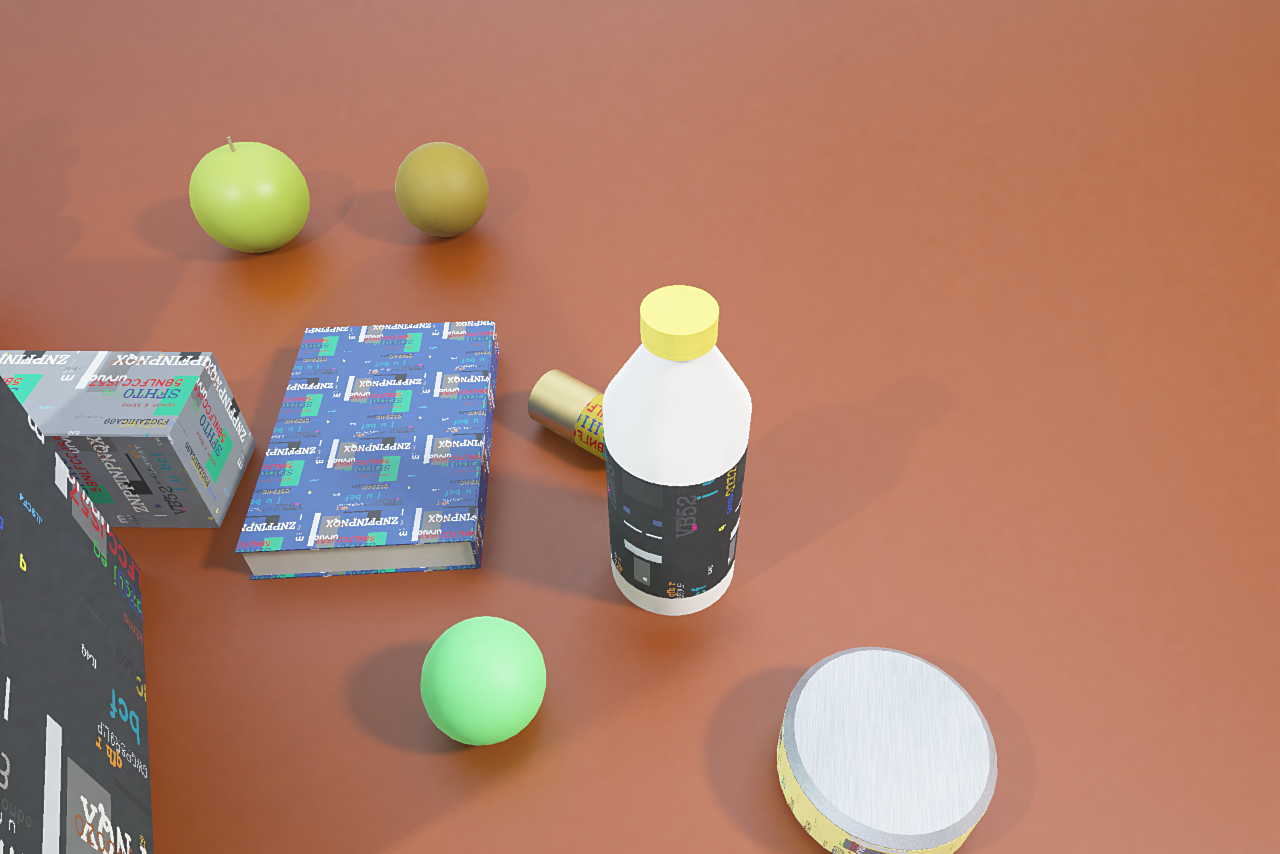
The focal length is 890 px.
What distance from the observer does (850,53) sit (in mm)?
876

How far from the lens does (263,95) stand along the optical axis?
82.8cm

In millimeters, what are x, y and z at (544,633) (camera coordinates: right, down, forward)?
(-46, 100, 433)

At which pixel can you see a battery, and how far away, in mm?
(569,410), 497 mm

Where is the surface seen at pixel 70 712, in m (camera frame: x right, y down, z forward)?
(-0.210, 0.105, 0.328)

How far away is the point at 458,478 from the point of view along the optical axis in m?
0.47

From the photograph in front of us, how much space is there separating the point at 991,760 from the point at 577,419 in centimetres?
26.2

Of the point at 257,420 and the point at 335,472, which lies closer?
the point at 335,472

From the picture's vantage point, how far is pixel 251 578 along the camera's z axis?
1.494 ft

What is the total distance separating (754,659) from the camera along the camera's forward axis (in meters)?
0.42

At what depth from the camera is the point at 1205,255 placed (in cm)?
64.0

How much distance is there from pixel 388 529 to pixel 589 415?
4.82 inches

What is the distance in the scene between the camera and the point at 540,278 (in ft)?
2.06

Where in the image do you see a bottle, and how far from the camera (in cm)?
(675, 457), 35.5 cm

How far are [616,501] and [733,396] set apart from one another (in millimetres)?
76

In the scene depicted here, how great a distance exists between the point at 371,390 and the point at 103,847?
26.4cm

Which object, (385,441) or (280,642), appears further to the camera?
(385,441)

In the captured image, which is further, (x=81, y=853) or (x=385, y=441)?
(x=385, y=441)

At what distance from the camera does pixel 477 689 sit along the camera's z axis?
360 mm
